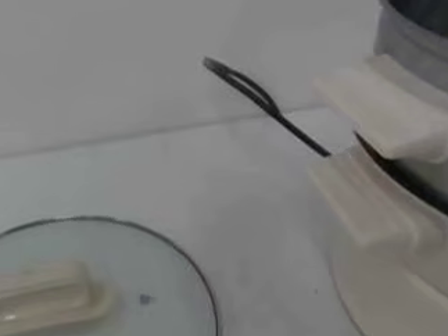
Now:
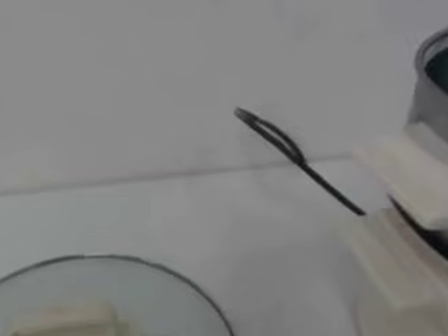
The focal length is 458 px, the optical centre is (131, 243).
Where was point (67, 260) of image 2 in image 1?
[39, 224]
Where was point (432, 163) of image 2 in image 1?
[393, 92]
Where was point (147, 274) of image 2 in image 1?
[121, 233]
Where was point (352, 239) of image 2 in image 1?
[320, 180]
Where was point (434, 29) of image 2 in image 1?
out of view
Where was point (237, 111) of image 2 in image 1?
[206, 61]
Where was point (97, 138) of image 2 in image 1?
[64, 98]
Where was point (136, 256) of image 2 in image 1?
[110, 216]
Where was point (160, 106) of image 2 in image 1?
[126, 60]
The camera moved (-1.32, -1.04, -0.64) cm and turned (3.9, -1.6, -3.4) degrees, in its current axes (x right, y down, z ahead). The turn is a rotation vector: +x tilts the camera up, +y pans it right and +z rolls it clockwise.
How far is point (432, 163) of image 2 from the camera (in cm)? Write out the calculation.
In image 1: (393, 92)
Lens distortion: small
With the camera's turn undone = (393, 92) rotated by (-3.9, 1.6, 3.4) degrees = (413, 140)
Parallax in y = 140 - 163 = -23 px
Pixels from centre = 140 - 243 = -103 px
Depth = (focal length * move down - pixels from centre * move ahead) / parallax = (458 * (-1.04) - (-103) * (-0.64)) / (-23) = (-476.32 - 65.92) / (-23) = -542.24 / (-23) = 23.6 cm
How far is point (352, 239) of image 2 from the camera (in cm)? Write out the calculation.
In image 1: (320, 180)
Lens distortion: small
With the camera's turn undone = (320, 180) rotated by (-3.9, 1.6, 3.4) degrees = (336, 223)
Parallax in x = 336 - 352 = -16 px
Pixels from centre = 336 - 131 = 205 px
Depth = (focal length * move right - pixels from centre * move ahead) / parallax = (458 * (-1.32) - 205 * (-0.64)) / (-16) = (-604.56 - (-131.2)) / (-16) = -473.36 / (-16) = 29.6 cm
